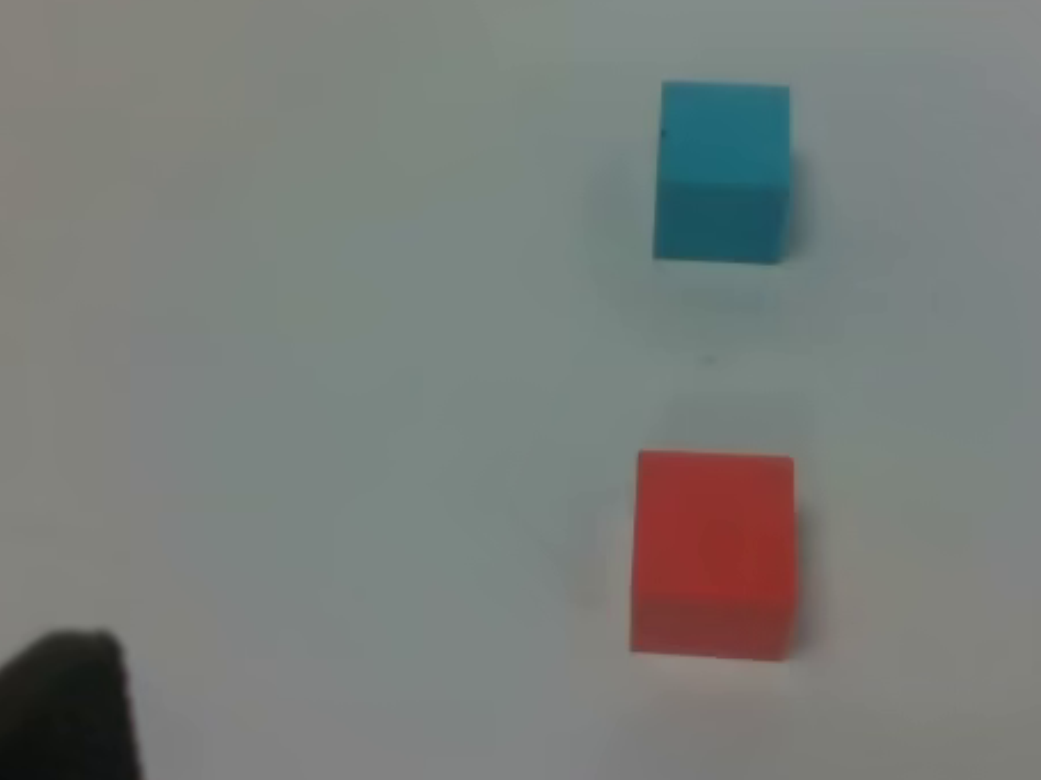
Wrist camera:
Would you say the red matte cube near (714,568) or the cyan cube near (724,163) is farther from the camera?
cyan cube
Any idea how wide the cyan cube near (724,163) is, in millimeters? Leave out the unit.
39
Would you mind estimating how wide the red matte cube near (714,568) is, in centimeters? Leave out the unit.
4.0
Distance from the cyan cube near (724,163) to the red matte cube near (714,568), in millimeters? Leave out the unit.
131
